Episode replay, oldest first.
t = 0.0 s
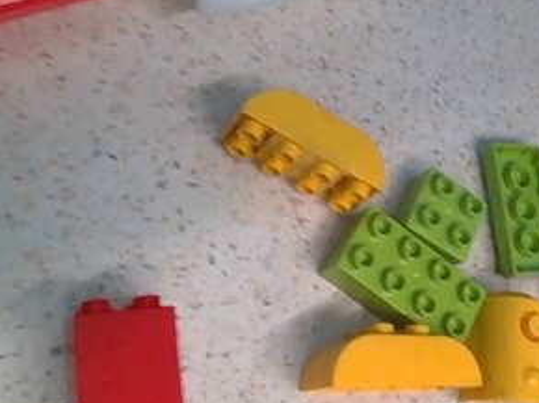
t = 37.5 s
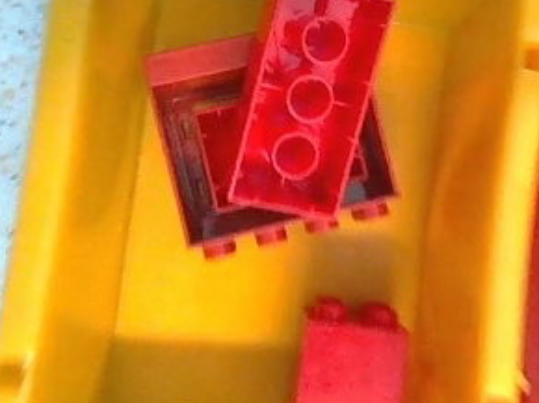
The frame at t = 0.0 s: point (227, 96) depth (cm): 30.8
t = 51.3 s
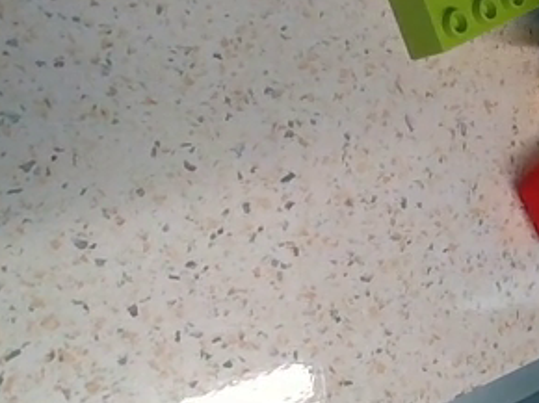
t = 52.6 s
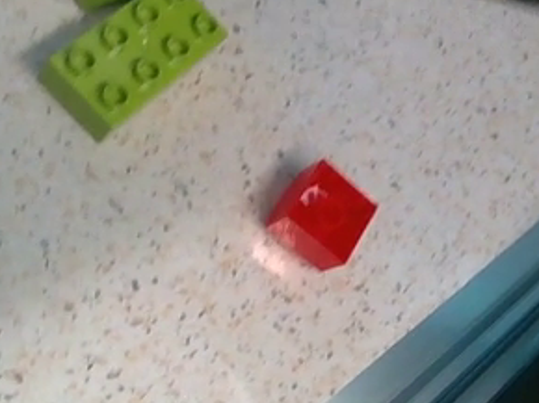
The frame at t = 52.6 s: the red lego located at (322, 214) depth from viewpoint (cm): 28.6
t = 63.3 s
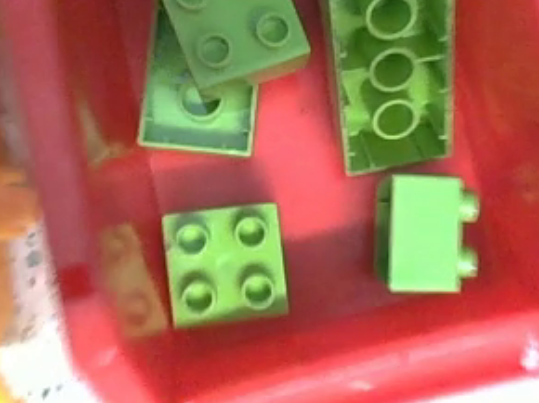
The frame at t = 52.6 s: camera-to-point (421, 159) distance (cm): 34.5
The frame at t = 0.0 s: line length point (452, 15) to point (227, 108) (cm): 13.7
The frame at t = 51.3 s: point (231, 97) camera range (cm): 23.5
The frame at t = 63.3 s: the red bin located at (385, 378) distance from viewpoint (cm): 18.6
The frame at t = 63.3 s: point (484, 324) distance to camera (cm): 18.3
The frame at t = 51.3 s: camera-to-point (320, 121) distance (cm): 24.9
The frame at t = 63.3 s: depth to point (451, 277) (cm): 19.2
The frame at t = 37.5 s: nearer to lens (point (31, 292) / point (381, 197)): point (31, 292)
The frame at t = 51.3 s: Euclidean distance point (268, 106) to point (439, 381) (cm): 12.3
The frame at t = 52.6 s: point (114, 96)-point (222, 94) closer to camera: point (114, 96)
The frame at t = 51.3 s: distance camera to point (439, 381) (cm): 27.1
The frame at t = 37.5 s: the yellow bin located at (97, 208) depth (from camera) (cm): 20.0
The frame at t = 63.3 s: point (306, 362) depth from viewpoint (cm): 18.5
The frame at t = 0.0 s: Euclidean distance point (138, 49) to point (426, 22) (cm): 14.4
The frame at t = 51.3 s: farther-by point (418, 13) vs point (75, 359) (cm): 3.6
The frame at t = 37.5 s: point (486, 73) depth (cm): 19.4
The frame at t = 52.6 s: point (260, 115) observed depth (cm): 31.1
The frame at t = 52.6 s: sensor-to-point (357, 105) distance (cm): 33.6
